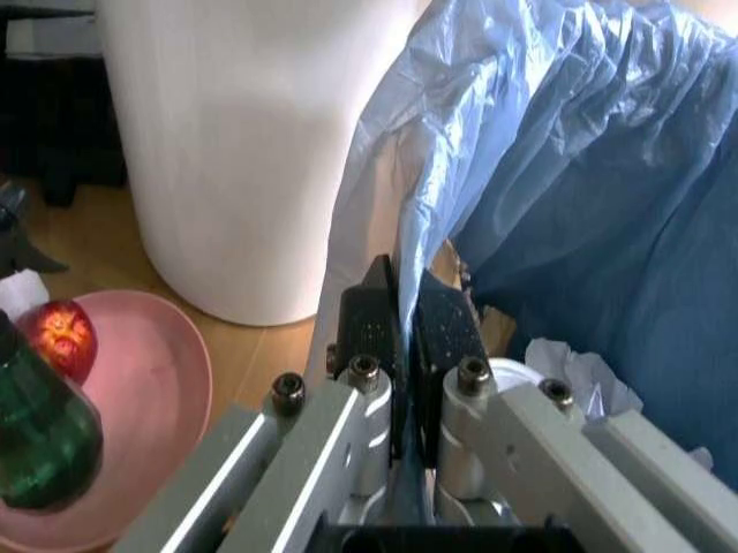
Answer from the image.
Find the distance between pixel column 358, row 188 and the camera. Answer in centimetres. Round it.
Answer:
Measured from the camera, pixel column 358, row 188 is 14 centimetres away.
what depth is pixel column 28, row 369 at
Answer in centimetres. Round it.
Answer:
Looking through the camera, pixel column 28, row 369 is about 28 centimetres away.
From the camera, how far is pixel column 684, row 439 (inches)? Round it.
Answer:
Pixel column 684, row 439 sits 8 inches from the camera.
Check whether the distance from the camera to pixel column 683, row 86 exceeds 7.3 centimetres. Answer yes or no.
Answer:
yes
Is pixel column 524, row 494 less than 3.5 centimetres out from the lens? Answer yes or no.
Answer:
no
